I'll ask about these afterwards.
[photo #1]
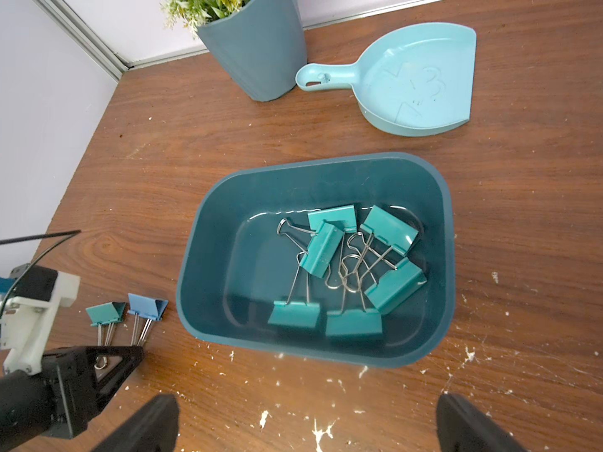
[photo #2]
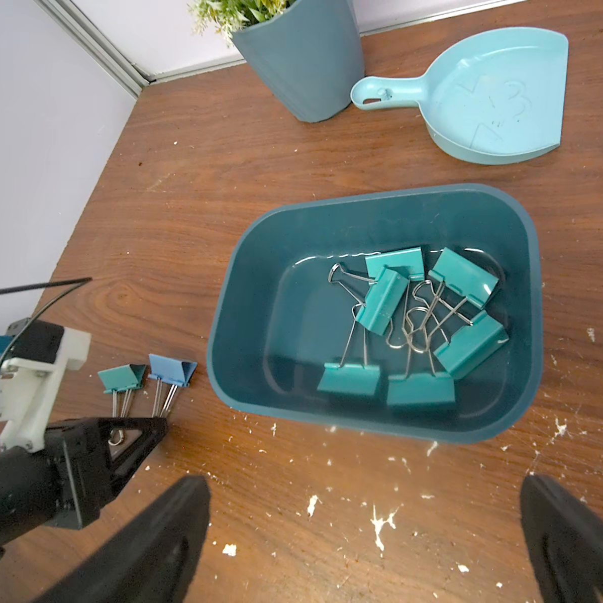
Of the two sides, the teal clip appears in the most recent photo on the right.
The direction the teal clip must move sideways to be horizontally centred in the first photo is left.
